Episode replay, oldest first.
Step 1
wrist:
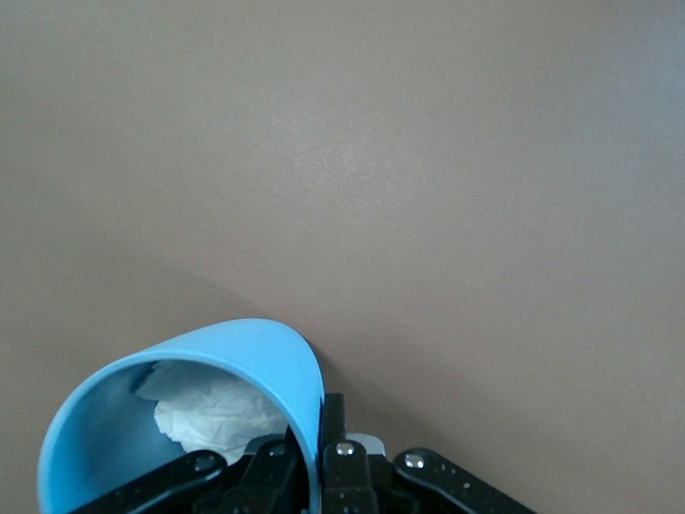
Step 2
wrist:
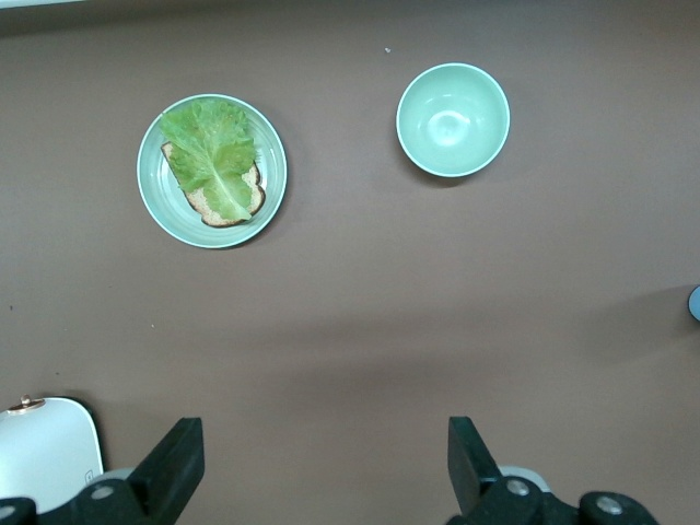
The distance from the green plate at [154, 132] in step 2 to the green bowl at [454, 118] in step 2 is 39.1cm.
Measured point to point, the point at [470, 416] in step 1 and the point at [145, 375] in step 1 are 16.9cm apart.
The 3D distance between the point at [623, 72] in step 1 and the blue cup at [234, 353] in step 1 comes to 25.0cm.
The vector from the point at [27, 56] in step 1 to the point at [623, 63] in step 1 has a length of 34.2cm.
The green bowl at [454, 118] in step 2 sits 54.4cm from the camera.
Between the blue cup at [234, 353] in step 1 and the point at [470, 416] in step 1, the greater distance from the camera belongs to the point at [470, 416] in step 1.
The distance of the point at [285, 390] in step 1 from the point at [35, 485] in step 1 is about 21.5cm.
